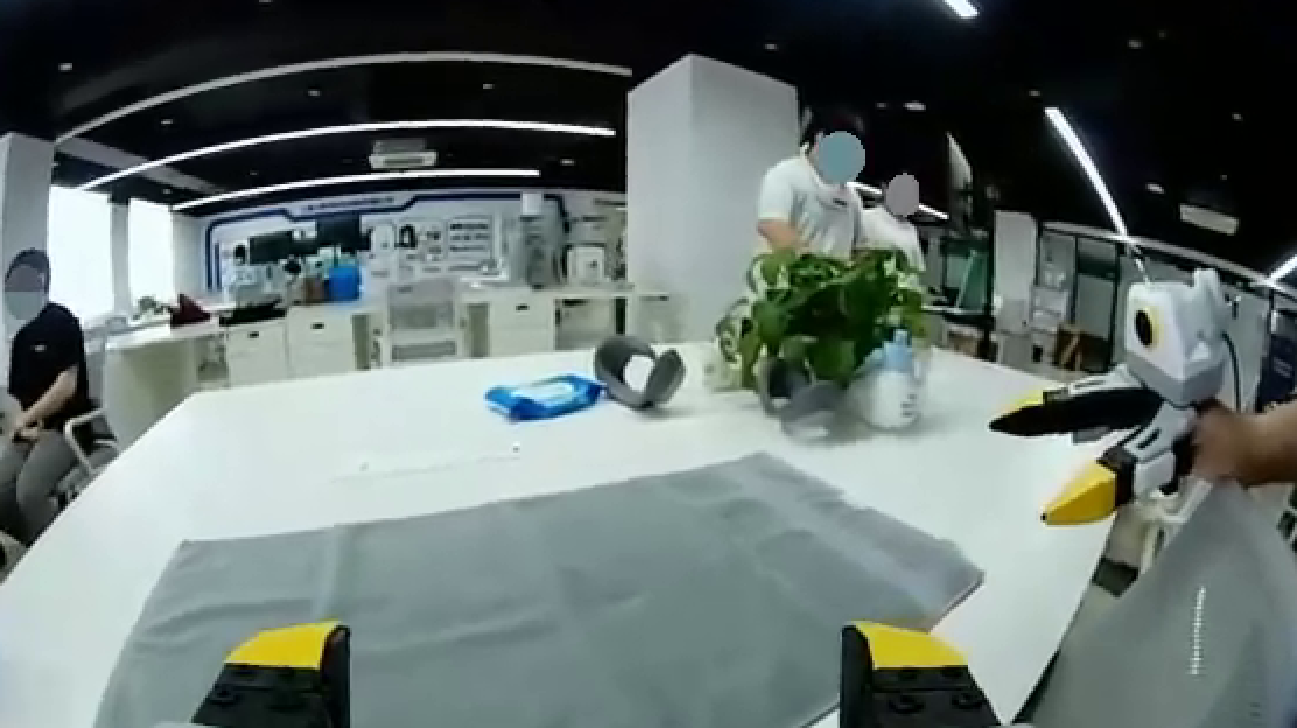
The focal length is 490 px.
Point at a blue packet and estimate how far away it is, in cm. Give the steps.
Position in the image: (551, 397)
Opposite edges: (492, 407), (602, 388)
Size in the image = sqrt((602 - 492)^2 + (407 - 388)^2) = 112 px
Physical size: about 19.0 cm
Depth = focal length * physical size / size in the image = 490 * 19.0 / 112 = 83.1 cm
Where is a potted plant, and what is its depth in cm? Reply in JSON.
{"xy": [815, 316], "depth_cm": 73.5}
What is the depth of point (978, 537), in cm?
40.0
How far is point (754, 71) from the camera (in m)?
3.187
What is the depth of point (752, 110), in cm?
318.6
